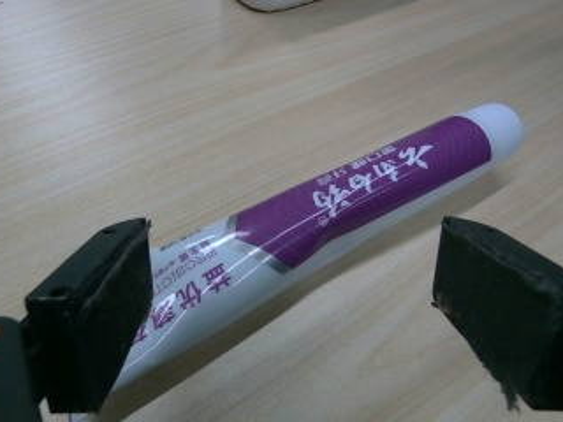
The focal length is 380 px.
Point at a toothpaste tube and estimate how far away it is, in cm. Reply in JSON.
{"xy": [229, 266], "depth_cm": 12.5}
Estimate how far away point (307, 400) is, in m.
0.12
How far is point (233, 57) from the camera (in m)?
0.23
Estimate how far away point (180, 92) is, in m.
0.21
